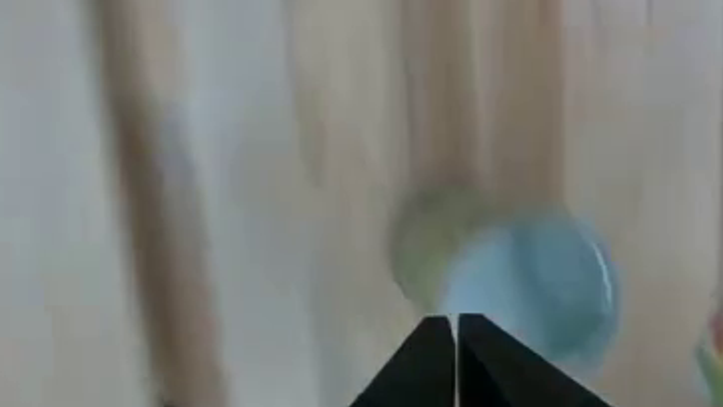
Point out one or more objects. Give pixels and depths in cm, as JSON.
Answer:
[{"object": "green can", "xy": [518, 274], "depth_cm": 22.1}]

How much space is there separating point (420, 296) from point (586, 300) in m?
0.103

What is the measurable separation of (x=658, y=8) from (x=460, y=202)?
5.26 inches

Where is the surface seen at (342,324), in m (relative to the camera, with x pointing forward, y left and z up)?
(0.312, 0.009, -0.059)

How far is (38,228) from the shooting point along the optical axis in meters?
0.242

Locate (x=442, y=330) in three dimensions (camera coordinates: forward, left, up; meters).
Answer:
(0.098, -0.013, -0.020)

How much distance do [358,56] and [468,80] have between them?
2.06 inches

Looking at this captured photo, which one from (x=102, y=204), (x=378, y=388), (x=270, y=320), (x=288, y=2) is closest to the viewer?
(x=378, y=388)

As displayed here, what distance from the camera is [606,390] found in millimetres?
338

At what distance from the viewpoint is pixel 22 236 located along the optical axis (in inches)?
9.52

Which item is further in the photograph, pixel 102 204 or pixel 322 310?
pixel 322 310

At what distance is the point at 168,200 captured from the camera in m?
0.292

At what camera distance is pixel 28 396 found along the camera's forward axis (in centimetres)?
25.1

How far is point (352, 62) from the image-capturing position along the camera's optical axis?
11.52 inches

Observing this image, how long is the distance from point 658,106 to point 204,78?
0.712 ft

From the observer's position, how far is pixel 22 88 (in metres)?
0.234

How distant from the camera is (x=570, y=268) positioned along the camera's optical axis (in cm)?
22.4
